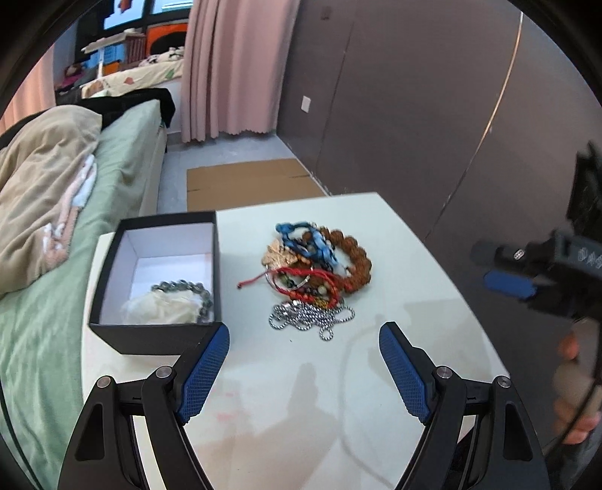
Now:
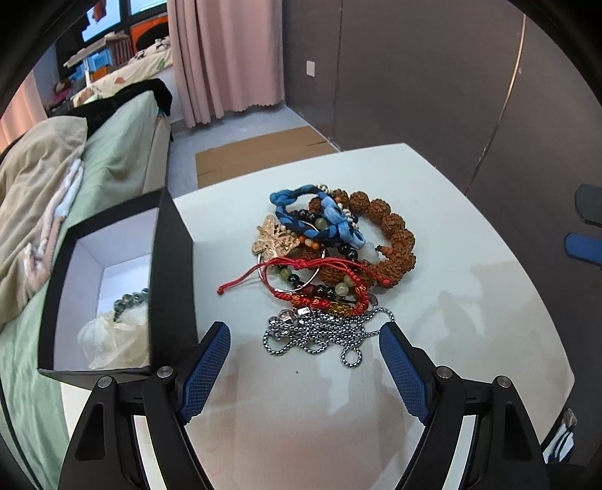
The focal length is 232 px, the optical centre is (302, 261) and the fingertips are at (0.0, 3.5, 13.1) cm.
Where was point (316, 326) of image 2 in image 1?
[304, 312]
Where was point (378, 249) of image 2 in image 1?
[346, 268]
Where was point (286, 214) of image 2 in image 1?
[289, 240]
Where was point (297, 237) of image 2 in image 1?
[295, 255]
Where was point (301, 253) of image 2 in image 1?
[296, 265]
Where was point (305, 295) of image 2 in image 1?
[299, 292]
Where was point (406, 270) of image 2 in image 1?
[363, 283]
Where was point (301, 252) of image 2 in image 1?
[297, 265]
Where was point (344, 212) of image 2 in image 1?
[327, 242]
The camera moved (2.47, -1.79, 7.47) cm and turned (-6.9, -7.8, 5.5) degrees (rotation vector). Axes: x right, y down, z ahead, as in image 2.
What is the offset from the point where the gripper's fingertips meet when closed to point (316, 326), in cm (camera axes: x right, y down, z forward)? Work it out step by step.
In image 1: (304, 312)
Lens distortion: small
With the camera's turn undone = (304, 312) rotated by (6.9, 7.8, -5.5) degrees = (339, 282)
Shift in y = 282 - 326 = -44 px
Pixels from centre = 282 - 261 = 21 px
Depth = (focal length * move down - pixels from centre * move ahead) / shift = (232 * (-1.79) - 21 * 7.47) / (-44) = (-415.28 - 156.87) / (-44) = -572.15 / (-44) = 13.0 cm
Right of the camera = (x - centre x) * depth / focal length = (316 - 302) * 13.0 / 232 = 0.8 cm
Down from the camera = (y - centre y) * depth / focal length = (326 - 261) * 13.0 / 232 = 3.6 cm
Offset = (right, down, depth) - fingertips = (0.8, 3.6, 13.0) - (0.0, 3.5, 13.1) = (0.8, 0.1, -0.1) cm
Between the fingers? yes
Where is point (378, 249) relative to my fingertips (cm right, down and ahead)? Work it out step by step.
In image 1: (346, 268)
Lens distortion: small
With the camera's turn undone = (346, 268) rotated by (6.9, 7.8, -5.5) degrees = (379, 234)
Shift in y = 234 - 249 = -15 px
Pixels from centre = 234 - 261 = -27 px
Depth = (focal length * move down - pixels from centre * move ahead) / shift = (232 * (-1.79) - (-27) * 7.47) / (-15) = (-415.28 - (-201.69)) / (-15) = -213.59 / (-15) = 14.2 cm
Right of the camera: about 4.8 cm
Down from the camera: about -0.8 cm
Offset = (right, down, depth) - fingertips = (4.8, -0.8, 14.2) - (0.0, 3.5, 13.1) = (4.8, -4.3, 1.1) cm
Between the fingers? no
